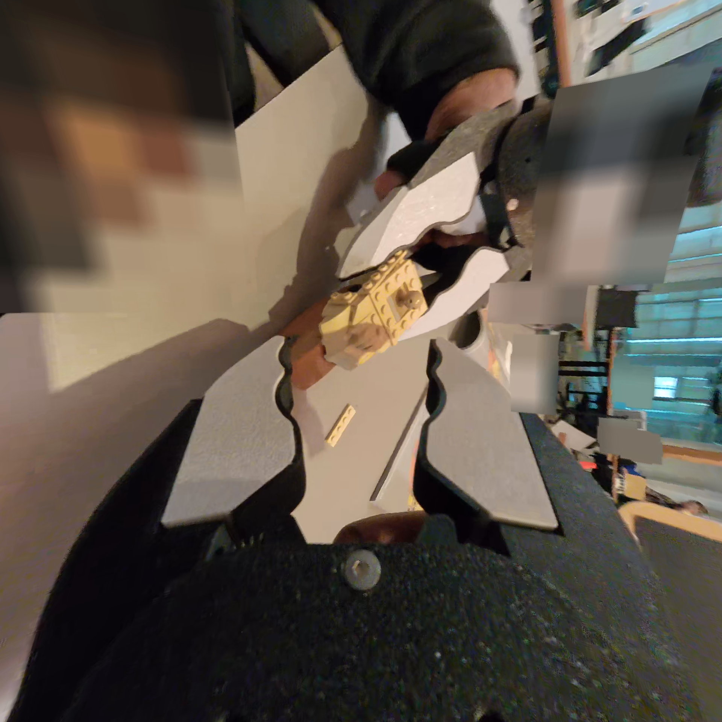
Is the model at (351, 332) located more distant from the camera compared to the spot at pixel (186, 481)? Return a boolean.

true

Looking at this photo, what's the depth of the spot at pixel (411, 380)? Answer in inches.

11.5

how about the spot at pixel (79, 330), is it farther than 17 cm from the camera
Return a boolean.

false

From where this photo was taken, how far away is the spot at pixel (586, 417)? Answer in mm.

4047

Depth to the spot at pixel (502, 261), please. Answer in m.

0.192

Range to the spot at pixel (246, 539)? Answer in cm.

6.6

